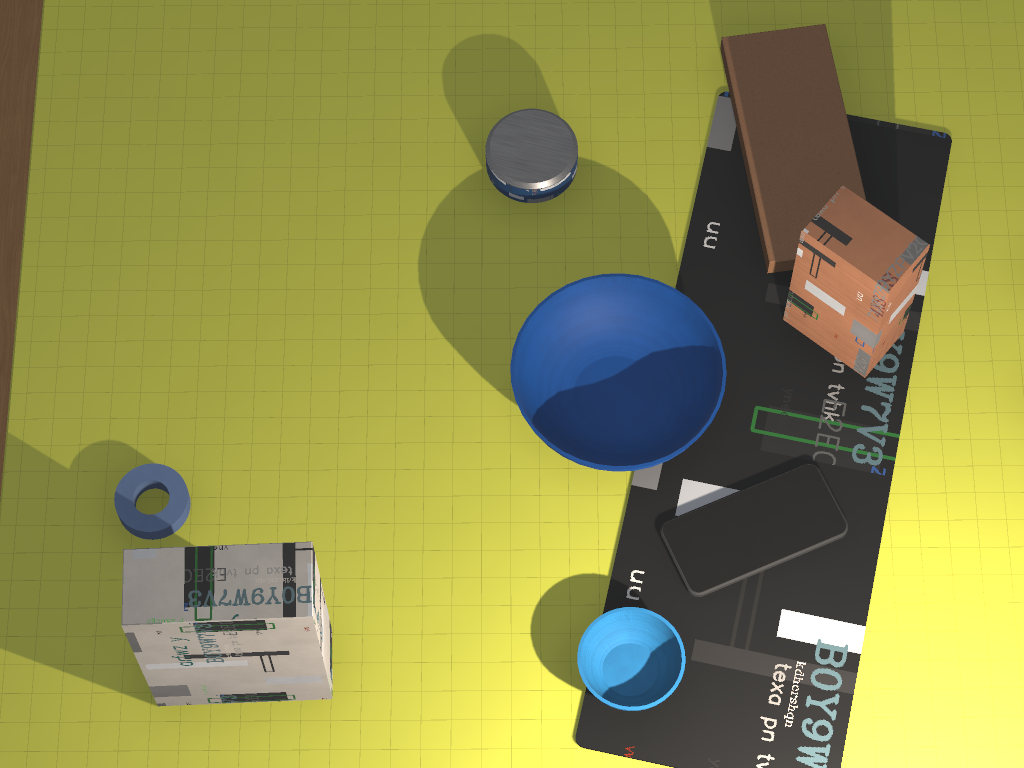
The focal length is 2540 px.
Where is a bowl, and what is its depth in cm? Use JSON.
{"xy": [618, 372], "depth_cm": 226.6}
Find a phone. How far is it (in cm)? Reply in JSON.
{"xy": [753, 529], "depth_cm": 219.8}
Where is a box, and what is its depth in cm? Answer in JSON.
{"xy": [854, 280], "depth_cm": 213.6}
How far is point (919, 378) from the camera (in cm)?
226.9
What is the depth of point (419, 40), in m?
2.419
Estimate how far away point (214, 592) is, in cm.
196.7
